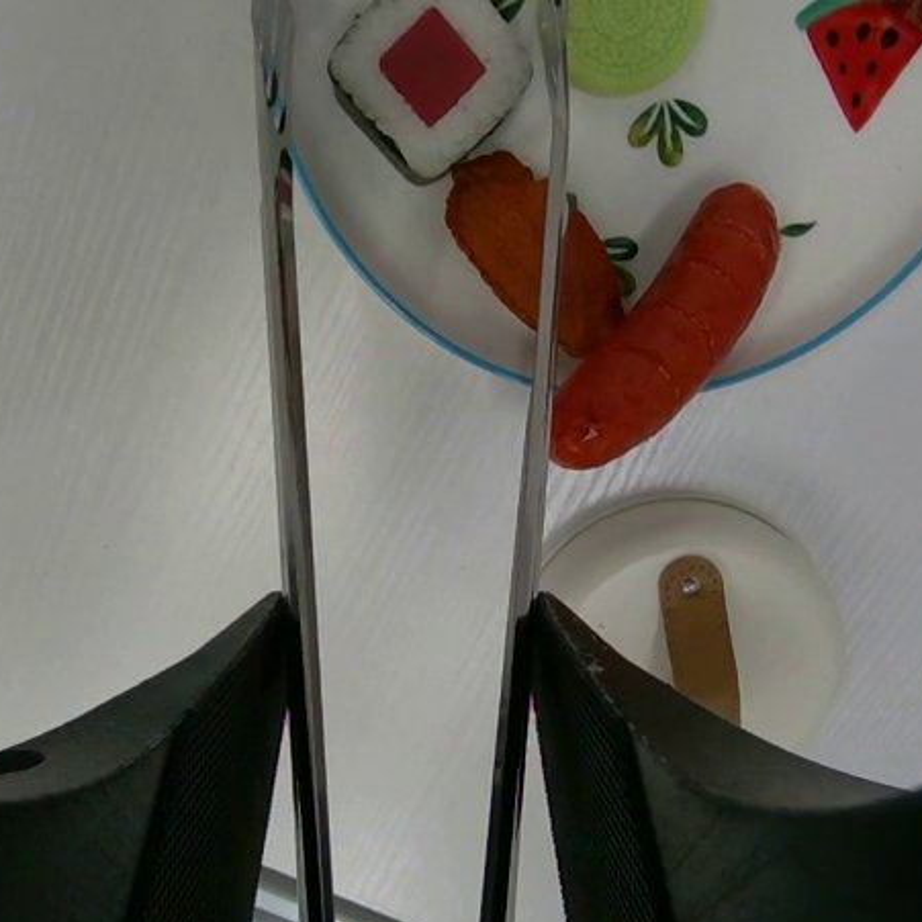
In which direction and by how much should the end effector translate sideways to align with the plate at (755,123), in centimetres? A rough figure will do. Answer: From here, 10 centimetres right.
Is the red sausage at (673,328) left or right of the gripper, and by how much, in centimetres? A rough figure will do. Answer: About 7 centimetres right.
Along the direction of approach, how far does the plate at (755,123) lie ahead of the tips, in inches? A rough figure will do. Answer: About 6 inches along the axis.
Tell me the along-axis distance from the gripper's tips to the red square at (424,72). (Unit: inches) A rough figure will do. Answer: Looks like 5 inches.
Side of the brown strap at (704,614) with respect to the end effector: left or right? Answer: For the brown strap at (704,614), it's right.
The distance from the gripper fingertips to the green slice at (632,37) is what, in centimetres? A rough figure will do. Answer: The green slice at (632,37) is 17 centimetres away.
